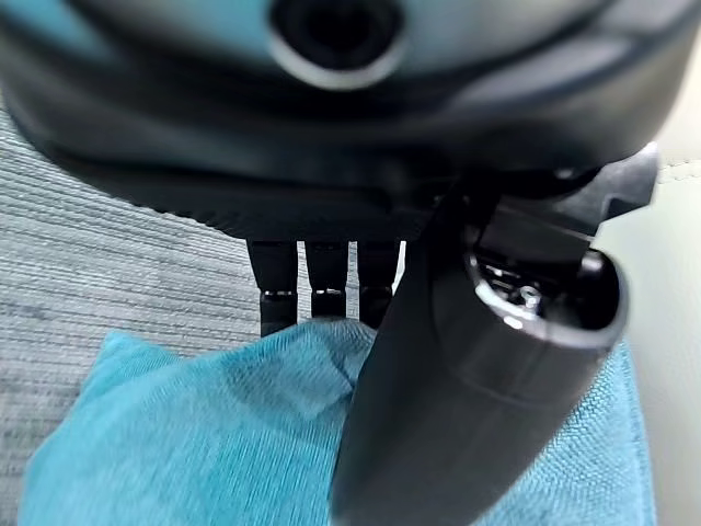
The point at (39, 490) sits 88 millimeters from the camera.
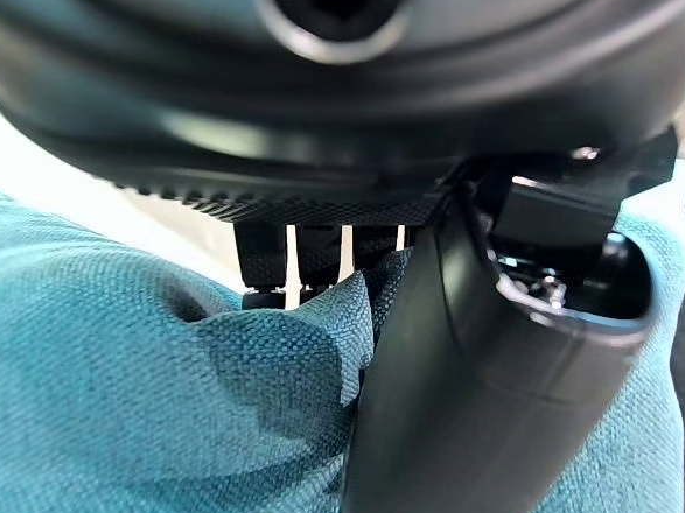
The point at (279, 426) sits 88 millimeters from the camera.
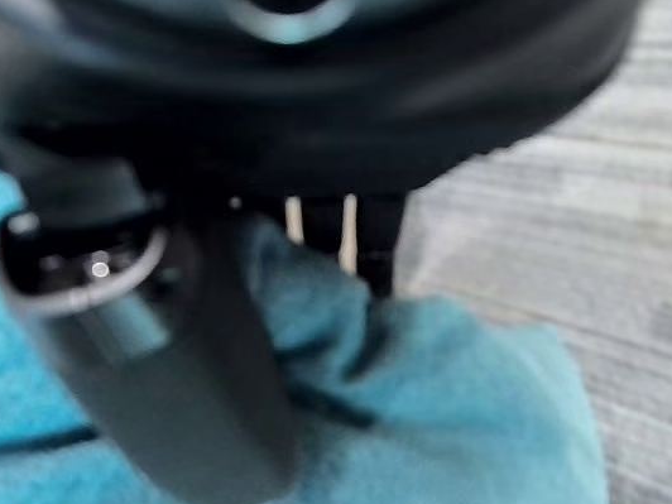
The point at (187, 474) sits 76 millimeters from the camera.
